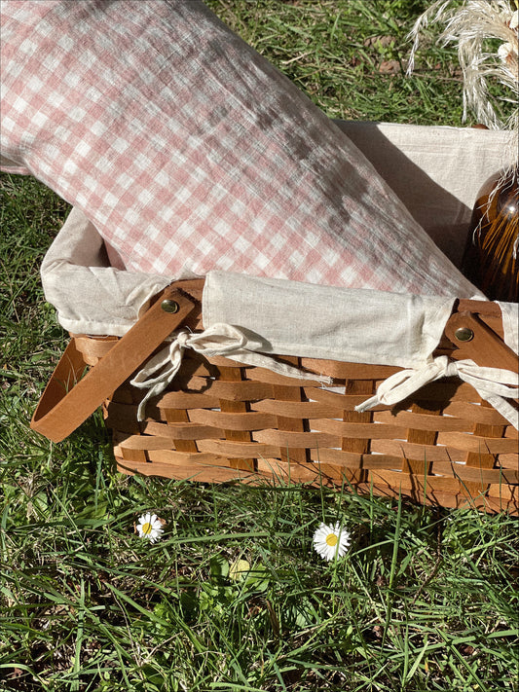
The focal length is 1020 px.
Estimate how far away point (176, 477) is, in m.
0.75
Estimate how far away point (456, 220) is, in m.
0.81
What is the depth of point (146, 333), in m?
0.62
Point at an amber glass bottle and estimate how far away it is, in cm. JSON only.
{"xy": [495, 238], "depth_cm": 71.6}
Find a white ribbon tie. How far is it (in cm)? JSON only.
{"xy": [207, 348], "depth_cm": 62.2}
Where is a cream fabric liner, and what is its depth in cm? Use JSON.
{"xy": [384, 145], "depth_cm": 78.5}
